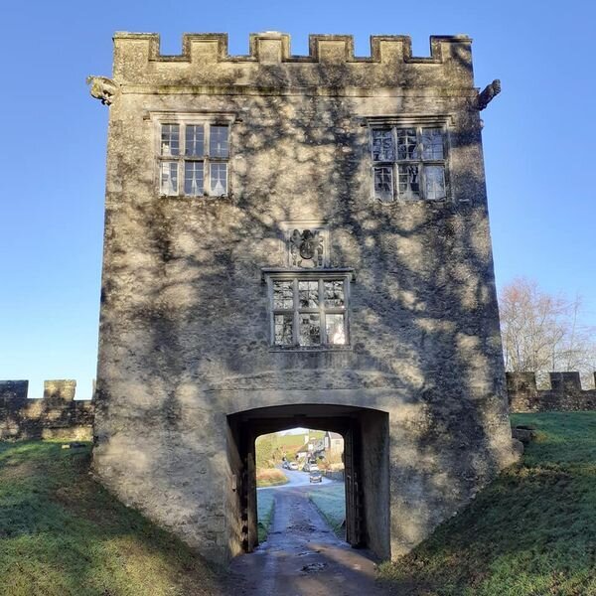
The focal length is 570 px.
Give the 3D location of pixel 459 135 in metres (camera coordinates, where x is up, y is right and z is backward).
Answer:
(3.92, 3.90, -13.86)

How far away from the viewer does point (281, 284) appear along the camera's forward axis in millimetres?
13062

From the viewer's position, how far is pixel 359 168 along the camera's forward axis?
1356cm

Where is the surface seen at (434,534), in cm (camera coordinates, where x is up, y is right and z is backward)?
(-493, 284, -1194)

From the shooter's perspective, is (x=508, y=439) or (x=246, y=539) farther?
(x=246, y=539)

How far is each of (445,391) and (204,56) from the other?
9.75 metres

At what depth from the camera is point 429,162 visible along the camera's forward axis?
1378 cm

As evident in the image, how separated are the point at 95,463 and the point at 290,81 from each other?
9.76 meters

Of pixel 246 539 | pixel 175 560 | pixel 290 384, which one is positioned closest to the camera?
pixel 175 560

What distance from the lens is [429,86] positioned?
13977 mm

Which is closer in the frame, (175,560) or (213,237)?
(175,560)

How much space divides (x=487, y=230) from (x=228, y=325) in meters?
6.40

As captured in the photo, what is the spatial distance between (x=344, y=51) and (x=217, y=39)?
10.2 ft

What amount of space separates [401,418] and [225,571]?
4837 mm

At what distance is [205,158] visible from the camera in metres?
13.5

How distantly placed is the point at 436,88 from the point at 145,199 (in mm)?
7469

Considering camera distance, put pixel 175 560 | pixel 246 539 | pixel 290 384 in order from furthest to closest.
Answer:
1. pixel 246 539
2. pixel 290 384
3. pixel 175 560

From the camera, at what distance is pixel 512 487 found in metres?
11.6

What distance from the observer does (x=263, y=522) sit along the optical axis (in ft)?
77.4

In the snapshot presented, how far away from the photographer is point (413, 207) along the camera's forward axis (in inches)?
532

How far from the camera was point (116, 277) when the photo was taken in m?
12.9

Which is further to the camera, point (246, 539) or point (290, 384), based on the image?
point (246, 539)

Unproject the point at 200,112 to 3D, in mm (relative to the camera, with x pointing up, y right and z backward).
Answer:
(4390, -2319, -13594)
